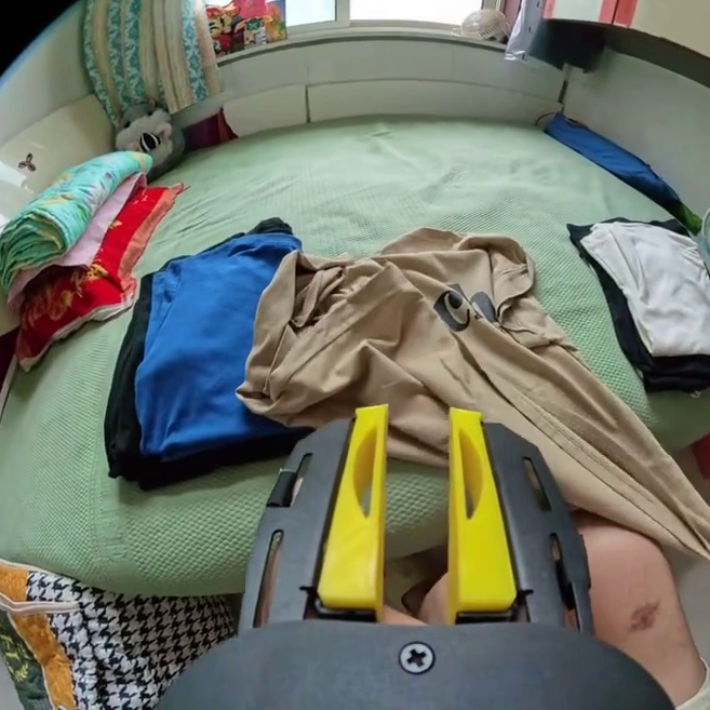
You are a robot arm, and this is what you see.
How far away does point column 678, row 350 sit from the point where this was shot (inches)? Answer: 11.0
Can you tell me whether point column 413, row 260 or point column 464, row 217 is closer to the camera? Answer: point column 413, row 260
At what distance from the camera does point column 289, row 242 appear (inches)? Answer: 17.3
how far is it point column 162, row 327 to point column 678, row 350
Use inches. Answer: 28.5
Tell me how far it is between point column 413, row 260 and point column 289, row 242. Use inches. Answer: 7.3
Not the pixel distance, the real one: how far is point column 464, row 217 from point column 508, row 210 (inches)? Answer: 4.9
Depth-wise, how much farther is point column 508, row 210 than point column 304, row 350 (inches)? Answer: 10.6
So how far away from us is point column 162, row 327 in this picture (inches)? Answer: 14.8
